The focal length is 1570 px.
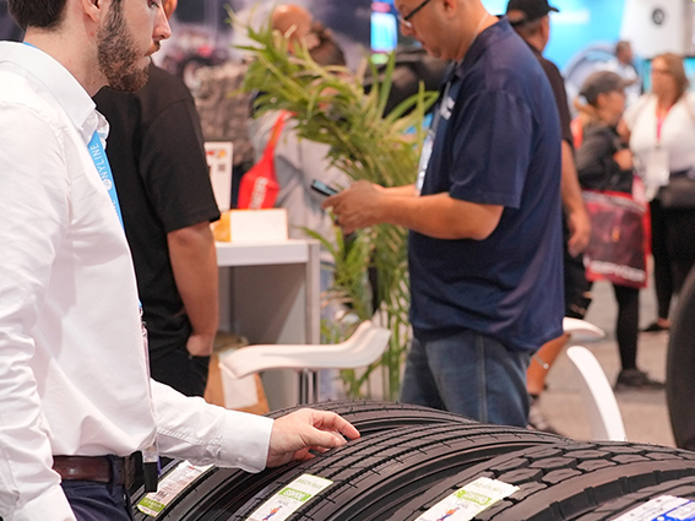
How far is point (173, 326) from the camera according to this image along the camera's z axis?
3.73 meters

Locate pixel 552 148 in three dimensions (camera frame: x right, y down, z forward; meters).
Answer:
(0.49, -0.27, 3.73)

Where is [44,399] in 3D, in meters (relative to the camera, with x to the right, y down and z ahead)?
(-0.33, 0.15, 1.76)

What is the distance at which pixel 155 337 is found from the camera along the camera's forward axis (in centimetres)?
370

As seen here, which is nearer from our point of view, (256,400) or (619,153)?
(256,400)

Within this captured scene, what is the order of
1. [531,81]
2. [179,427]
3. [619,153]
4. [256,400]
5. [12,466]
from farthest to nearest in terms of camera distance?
[619,153]
[256,400]
[531,81]
[179,427]
[12,466]

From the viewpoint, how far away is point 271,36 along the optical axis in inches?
187

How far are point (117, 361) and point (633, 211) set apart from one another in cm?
566

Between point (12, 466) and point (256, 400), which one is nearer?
point (12, 466)

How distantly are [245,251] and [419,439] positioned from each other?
258cm

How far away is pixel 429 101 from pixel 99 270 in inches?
158

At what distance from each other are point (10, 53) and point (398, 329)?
331cm

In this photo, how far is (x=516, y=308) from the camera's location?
12.0 feet

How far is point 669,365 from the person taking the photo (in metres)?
5.46

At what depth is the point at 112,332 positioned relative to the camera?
180cm

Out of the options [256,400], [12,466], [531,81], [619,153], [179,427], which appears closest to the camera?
[12,466]

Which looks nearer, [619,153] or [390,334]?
[390,334]

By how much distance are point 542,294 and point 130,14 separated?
2.03m

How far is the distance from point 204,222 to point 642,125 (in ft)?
18.7

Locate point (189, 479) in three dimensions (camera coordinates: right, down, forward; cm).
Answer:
(-21, 29, 213)

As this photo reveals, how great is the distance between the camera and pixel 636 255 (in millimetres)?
7139

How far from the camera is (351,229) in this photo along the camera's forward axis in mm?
3879

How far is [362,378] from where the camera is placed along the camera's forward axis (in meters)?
5.01
